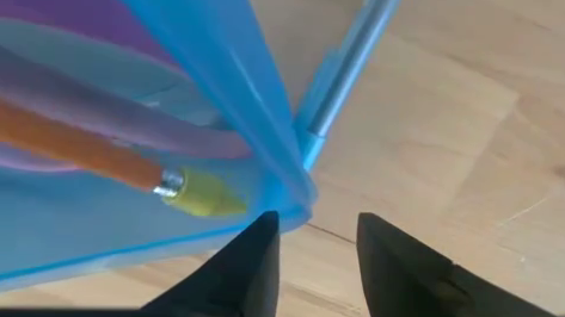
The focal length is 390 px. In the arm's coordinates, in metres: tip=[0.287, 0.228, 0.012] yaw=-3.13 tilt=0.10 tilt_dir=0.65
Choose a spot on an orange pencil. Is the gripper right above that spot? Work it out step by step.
Orange pencil: pixel (35, 131)
Going straight down, the gripper lands at: (320, 201)
Offset right in the image ≈ -0.076 m
Offset up in the image ≈ 0.028 m
Image right, in the arm's axes = (cos(yaw), sin(yaw)) = (cos(-3.13), sin(-3.13)) = (-1.000, -0.012)
Image up, in the arm's axes = (-sin(yaw), cos(yaw)) = (0.012, -1.000)
Move = offset right * image right + offset up * image up = -0.076 * (-1.000, -0.012) + 0.028 * (0.012, -1.000) = (0.076, -0.027) m
Target = tip + move = (0.287, 0.228) + (0.076, -0.027) = (0.363, 0.201) m
Distance to move = sqrt(0.076^2 + (-0.027)^2) = 0.081 m
Lined up (within 0.02 m)? 0.081 >= 0.02, so no
